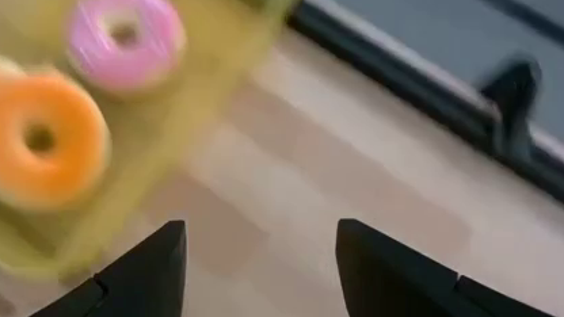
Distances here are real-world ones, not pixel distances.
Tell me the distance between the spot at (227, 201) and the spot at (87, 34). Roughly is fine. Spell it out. fifteen centimetres
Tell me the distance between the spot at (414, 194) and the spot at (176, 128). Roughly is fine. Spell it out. seventeen centimetres
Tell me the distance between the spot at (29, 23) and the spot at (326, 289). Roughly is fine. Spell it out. twenty-nine centimetres
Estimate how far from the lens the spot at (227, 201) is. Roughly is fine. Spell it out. thirty centimetres
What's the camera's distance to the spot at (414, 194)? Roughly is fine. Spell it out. thirty-two centimetres
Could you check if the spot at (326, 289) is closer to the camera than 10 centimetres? nope
